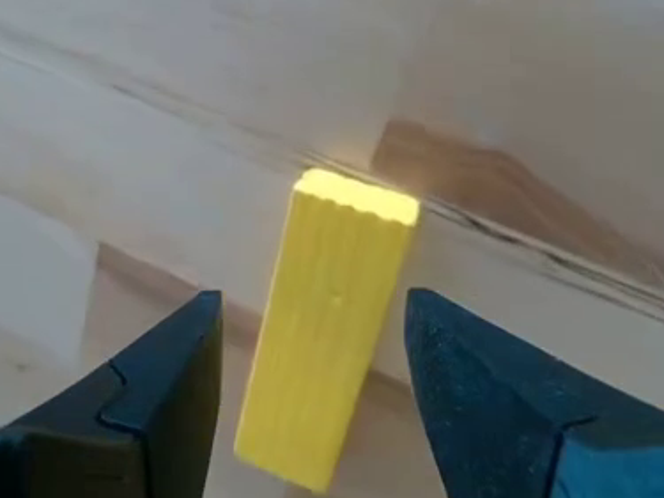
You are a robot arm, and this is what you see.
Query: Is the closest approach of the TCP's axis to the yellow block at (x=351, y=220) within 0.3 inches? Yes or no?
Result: no
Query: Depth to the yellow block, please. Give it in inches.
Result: 4.2 inches
